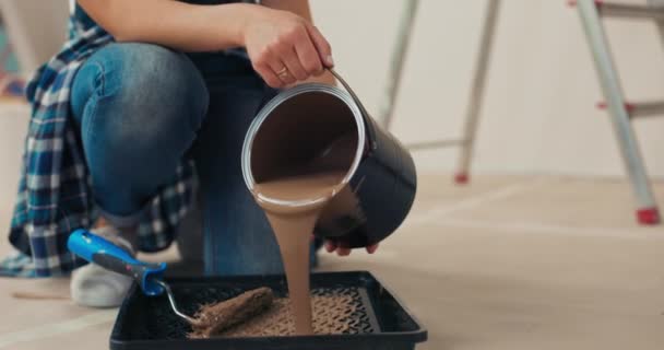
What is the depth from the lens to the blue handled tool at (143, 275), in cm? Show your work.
Edge pixels: (66, 241), (204, 324)
True span across the view ≈ 19.2 cm
Span in the image = √((204 - 66)² + (324 - 241)²) = 161 px
Focal length ≈ 1490 px
Depth = focal length · true span / span in the image = 1490 · 19.2 / 161 = 177.7 cm
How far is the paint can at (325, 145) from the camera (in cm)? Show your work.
Edge pixels: (267, 102), (388, 236)
True span across the view ≈ 19.7 cm
Span in the image = √((388 - 267)² + (236 - 102)²) = 181 px
Depth = focal length · true span / span in the image = 1490 · 19.7 / 181 = 162.2 cm
